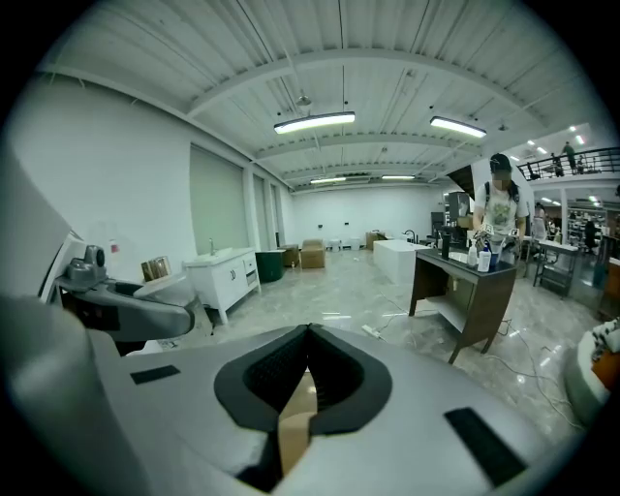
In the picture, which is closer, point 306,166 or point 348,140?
point 348,140

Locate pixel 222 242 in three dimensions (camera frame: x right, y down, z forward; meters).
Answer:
(-1.557, -0.135, 2.376)

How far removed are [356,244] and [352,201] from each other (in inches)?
60.66

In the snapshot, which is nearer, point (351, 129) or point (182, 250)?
point (182, 250)

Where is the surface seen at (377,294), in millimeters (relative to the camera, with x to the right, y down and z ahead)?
(981, 652, 1969)

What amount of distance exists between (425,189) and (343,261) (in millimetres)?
4337

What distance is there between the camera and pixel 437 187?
434.4cm

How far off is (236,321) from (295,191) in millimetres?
4599

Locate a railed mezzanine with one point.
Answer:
(571, 160)

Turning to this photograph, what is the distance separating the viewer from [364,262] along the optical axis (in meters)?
3.736

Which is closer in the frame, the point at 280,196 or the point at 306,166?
the point at 306,166

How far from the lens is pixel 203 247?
6.393ft

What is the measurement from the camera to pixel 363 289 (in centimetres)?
219.9

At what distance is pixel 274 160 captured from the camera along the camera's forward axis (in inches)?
135.33

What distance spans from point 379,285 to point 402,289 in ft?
1.257

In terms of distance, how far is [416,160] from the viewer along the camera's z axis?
3.472 m

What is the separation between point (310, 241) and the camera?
4029 mm

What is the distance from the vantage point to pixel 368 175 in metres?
4.499
